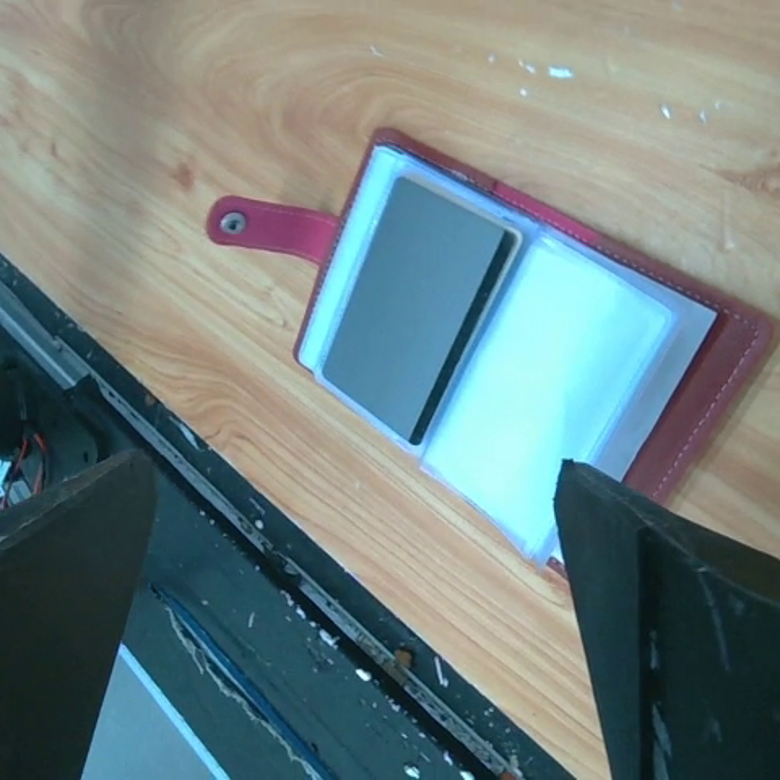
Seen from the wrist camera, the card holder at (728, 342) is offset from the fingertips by 0.105 metres right.
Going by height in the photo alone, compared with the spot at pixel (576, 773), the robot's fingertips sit higher.
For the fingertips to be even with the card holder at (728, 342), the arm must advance 0.055 metres.
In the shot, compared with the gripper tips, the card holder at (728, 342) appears higher.
